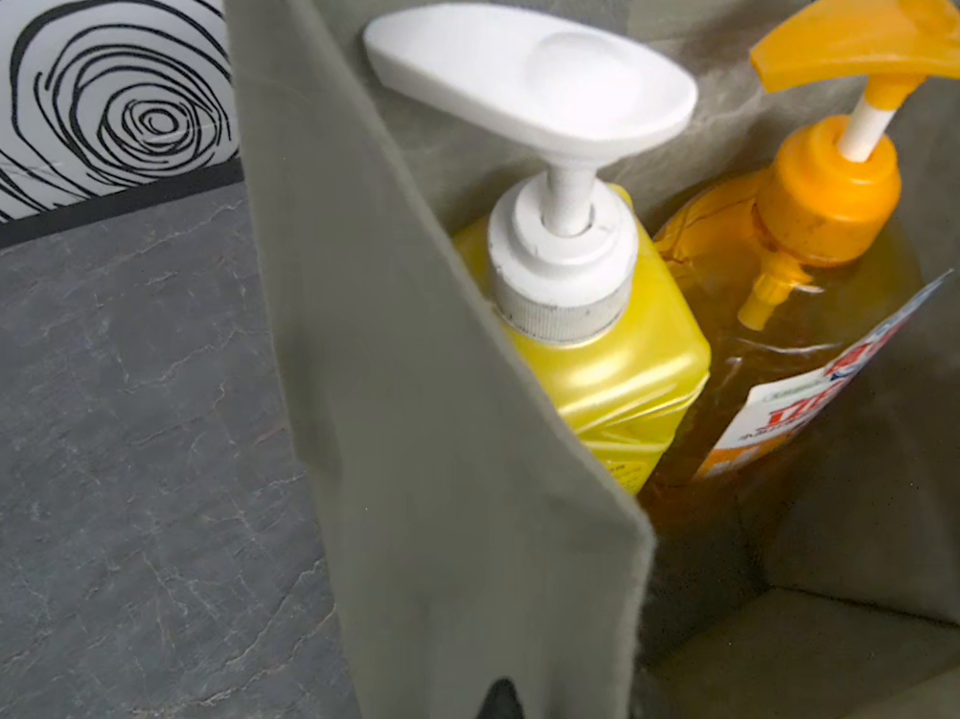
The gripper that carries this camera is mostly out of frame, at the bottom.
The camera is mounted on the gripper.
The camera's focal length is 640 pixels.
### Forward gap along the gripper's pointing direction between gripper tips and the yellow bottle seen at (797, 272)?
11.2 centimeters.

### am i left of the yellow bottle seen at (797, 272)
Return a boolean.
True

